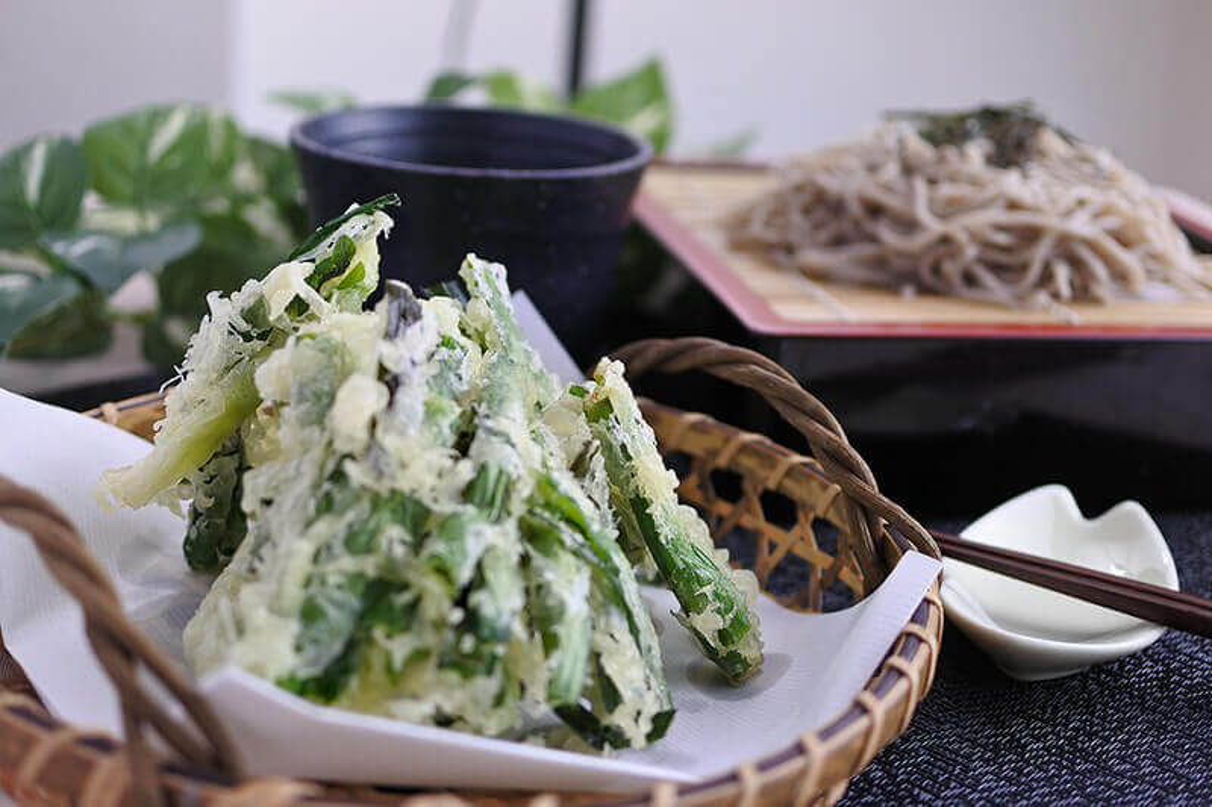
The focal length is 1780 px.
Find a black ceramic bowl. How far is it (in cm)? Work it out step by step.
Position in the image: (488, 199)
Opposite edges: (291, 135), (618, 241)
Span in the image = sqrt((618 - 291)**2 + (241 - 135)**2) = 344 px
Physical span ~ 8.3 cm
Distance = focal length * physical span / span in the image = 1780 * 8.3 / 344 = 42.9 cm
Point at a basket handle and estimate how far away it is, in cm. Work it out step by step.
Position in the image: (803, 421)
Opposite edges: (643, 339), (937, 554)
Span in the image = sqrt((937 - 643)**2 + (554 - 339)**2) = 364 px
Physical span ~ 7.3 cm
Distance = focal length * physical span / span in the image = 1780 * 7.3 / 364 = 35.7 cm
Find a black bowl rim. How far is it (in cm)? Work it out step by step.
Position in the image: (455, 170)
Opposite edges: (291, 137), (652, 152)
Span in the image = sqrt((652 - 291)**2 + (152 - 137)**2) = 361 px
Physical span ~ 8.7 cm
Distance = focal length * physical span / span in the image = 1780 * 8.7 / 361 = 42.9 cm
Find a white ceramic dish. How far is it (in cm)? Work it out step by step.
Position in the image: (1043, 612)
Opposite edges: (955, 621), (1164, 542)
Span in the image = sqrt((1164 - 955)**2 + (621 - 542)**2) = 223 px
Physical span ~ 4.7 cm
Distance = focal length * physical span / span in the image = 1780 * 4.7 / 223 = 37.5 cm
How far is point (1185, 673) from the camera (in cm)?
37.4
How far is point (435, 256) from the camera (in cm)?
42.0
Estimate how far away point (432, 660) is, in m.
0.296
